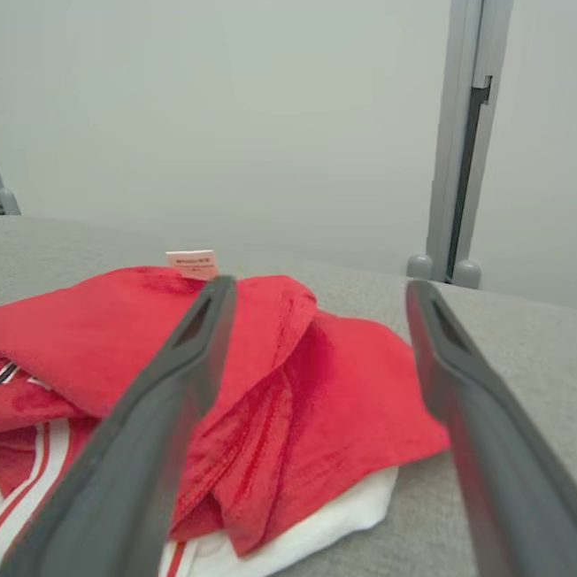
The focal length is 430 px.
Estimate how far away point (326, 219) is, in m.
0.692
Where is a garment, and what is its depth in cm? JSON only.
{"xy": [314, 421], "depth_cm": 20.3}
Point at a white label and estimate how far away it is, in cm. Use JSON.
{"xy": [196, 269], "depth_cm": 24.0}
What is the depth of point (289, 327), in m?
0.220
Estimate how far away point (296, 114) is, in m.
0.630
